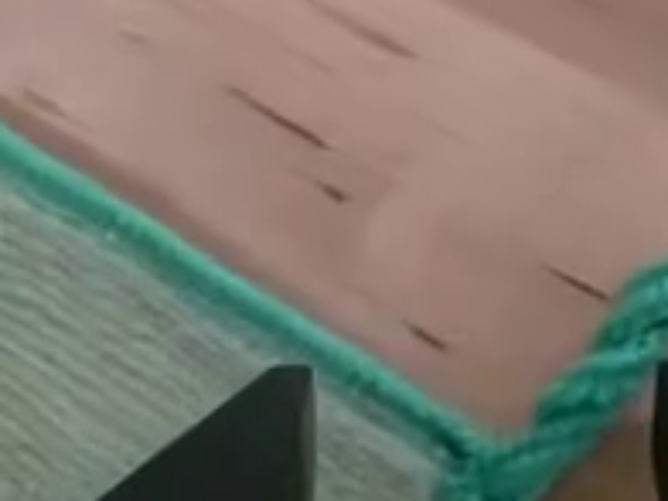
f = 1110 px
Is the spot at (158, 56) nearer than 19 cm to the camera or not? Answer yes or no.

Yes

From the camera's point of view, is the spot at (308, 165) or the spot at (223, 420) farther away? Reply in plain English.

Of the spot at (223, 420) and the spot at (308, 165), the one farther from the camera is the spot at (308, 165).

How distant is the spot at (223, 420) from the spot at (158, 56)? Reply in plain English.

Taking depth into account, the spot at (158, 56) and the spot at (223, 420) are 5.9 cm apart.

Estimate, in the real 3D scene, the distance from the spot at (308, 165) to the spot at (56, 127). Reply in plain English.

Between the spot at (308, 165) and the spot at (56, 127), the distance is 3.4 cm.

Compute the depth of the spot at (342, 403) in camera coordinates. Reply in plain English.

The scene depth at the spot at (342, 403) is 12.6 cm.

